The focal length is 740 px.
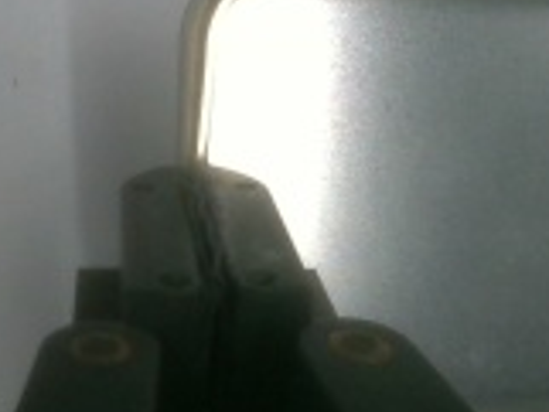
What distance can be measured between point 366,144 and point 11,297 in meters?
0.066

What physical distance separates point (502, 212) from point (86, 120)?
2.69 inches

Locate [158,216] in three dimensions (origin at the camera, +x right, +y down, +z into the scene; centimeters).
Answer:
(-1.3, 0.1, 8.4)

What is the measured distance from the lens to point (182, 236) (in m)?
0.080

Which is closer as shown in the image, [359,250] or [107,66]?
[359,250]

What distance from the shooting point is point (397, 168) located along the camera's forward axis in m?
0.107

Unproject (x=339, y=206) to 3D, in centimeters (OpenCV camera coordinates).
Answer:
(0.8, 0.0, 10.5)

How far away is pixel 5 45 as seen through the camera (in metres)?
0.122

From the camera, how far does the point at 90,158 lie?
5.08 inches

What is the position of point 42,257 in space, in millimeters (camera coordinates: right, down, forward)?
(-41, 9, 127)

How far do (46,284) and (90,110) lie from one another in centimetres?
3.2

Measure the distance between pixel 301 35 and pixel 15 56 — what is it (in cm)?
5.5

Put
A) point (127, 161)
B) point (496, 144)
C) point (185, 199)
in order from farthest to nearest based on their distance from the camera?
1. point (127, 161)
2. point (496, 144)
3. point (185, 199)

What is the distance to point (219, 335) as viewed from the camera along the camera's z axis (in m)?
0.073

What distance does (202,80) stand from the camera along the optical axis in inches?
3.68

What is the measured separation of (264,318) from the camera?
7.1 centimetres

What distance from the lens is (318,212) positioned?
0.344 feet

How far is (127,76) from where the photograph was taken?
0.429 feet

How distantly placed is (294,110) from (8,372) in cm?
7.0

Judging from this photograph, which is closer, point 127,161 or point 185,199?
point 185,199

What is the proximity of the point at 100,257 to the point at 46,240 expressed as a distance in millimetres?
10

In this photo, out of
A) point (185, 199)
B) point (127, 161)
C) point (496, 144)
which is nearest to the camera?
point (185, 199)

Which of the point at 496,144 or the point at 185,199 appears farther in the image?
the point at 496,144
